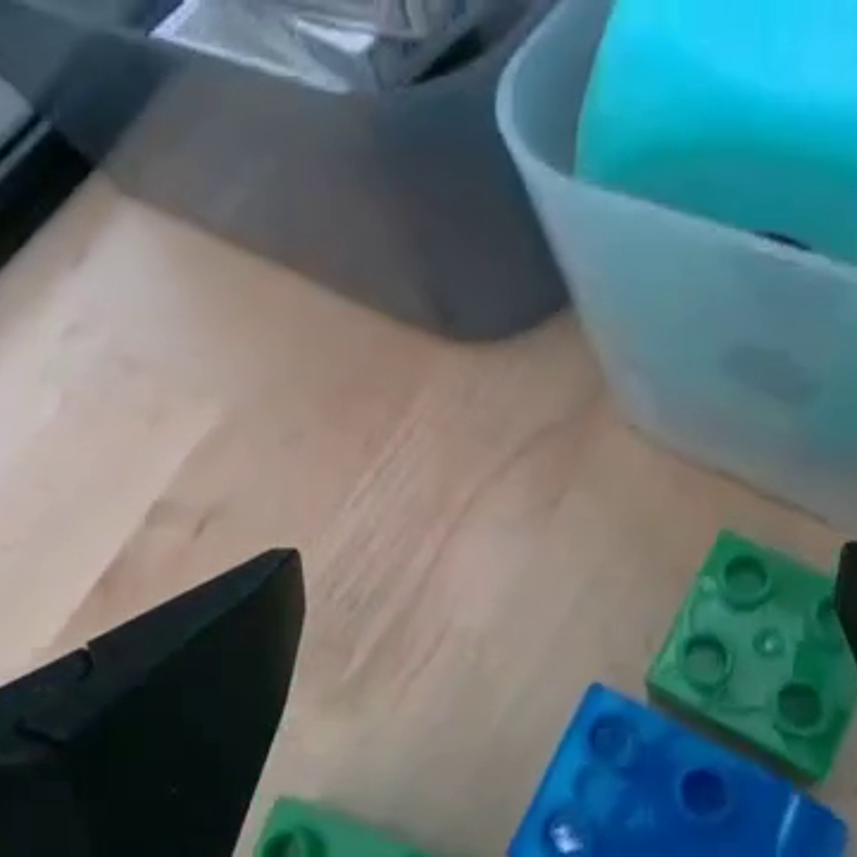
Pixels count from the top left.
### At what distance from the camera does the blue brick at (682, 784) appear? Report lengths in cm. No need to be exact.
I'd estimate 12 centimetres.

### In camera terms, does the TCP go up or down to point at the blue brick at (682, 784)?
Down, in its own frame.

### Is the blue brick at (682, 784) right of the gripper or left of it?
I'm going with right.

